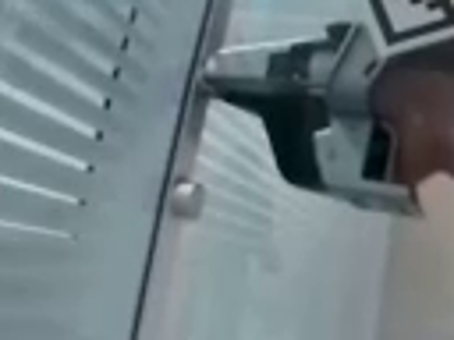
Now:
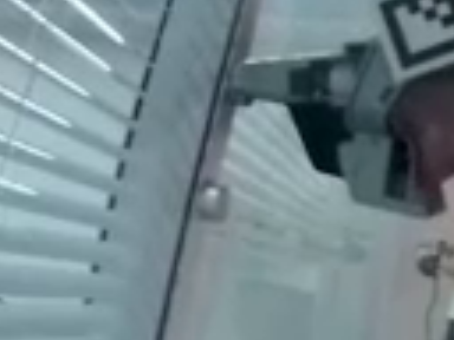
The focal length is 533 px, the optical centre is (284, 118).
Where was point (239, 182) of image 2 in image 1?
[214, 177]
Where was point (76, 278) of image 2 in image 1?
[50, 275]
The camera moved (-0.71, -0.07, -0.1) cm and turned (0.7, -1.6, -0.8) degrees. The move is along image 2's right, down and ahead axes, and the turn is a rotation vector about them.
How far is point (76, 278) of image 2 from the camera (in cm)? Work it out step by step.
Same point in image 1: (50, 275)
Lens distortion: too large to triangulate
Depth ~ 30.2 cm
